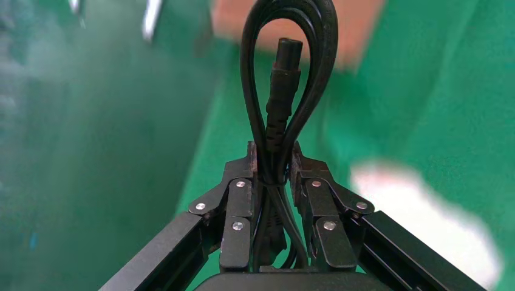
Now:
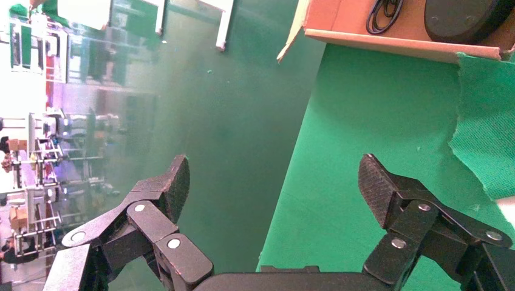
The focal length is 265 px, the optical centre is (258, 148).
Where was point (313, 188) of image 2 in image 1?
[218, 172]
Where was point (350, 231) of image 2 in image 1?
hidden
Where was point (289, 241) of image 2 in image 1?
hidden
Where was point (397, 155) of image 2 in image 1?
hidden
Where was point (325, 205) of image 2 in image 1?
hidden
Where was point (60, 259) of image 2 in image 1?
on the gripper
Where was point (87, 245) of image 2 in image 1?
on the gripper
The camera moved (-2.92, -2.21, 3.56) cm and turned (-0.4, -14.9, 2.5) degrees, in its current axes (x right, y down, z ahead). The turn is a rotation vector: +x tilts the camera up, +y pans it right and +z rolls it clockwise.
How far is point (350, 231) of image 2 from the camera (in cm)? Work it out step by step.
In image 1: hidden, so can't triangulate
Depth: about 33.0 cm
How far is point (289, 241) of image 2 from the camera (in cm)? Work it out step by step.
In image 1: hidden, so can't triangulate
Depth: about 40.2 cm
